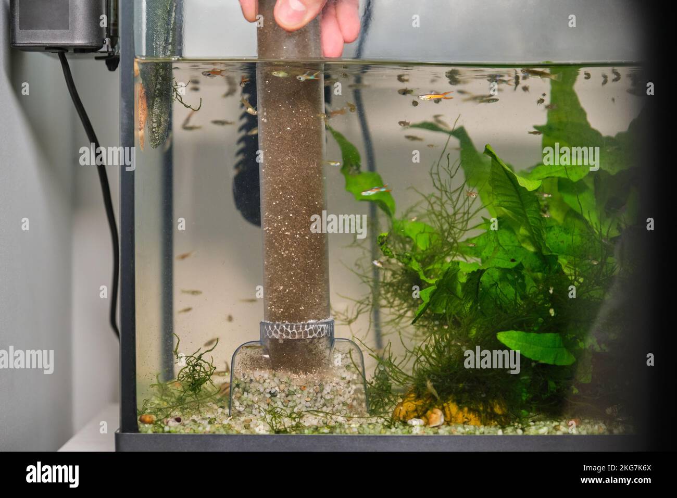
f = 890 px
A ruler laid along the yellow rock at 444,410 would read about 6 cm.
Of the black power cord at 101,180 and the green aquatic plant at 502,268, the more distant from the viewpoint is the black power cord.
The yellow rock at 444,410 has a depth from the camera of 52 cm.
